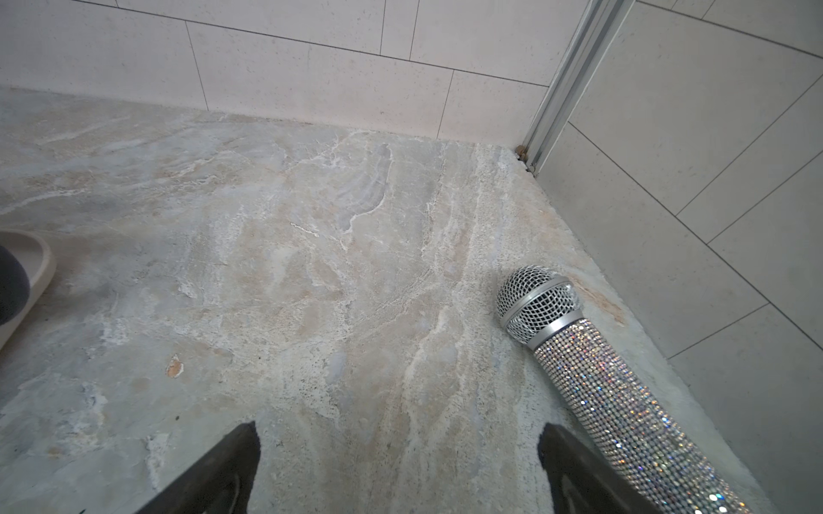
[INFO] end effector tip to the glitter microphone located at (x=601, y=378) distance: 5 inches
